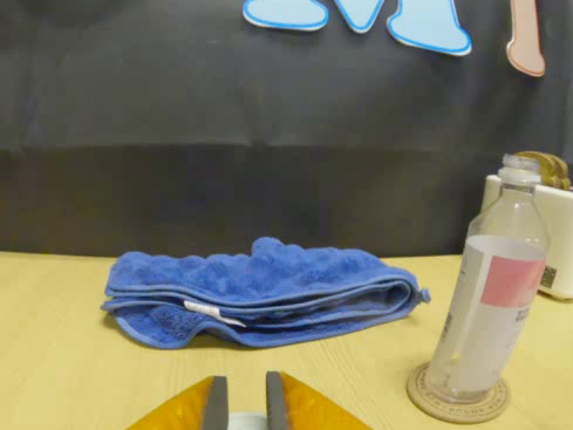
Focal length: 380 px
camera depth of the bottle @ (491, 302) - 21.9 cm
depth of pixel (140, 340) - 32.0 cm
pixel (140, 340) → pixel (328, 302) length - 19.6 cm
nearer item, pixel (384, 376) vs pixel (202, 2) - pixel (384, 376)
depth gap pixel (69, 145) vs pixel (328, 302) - 6.4 cm
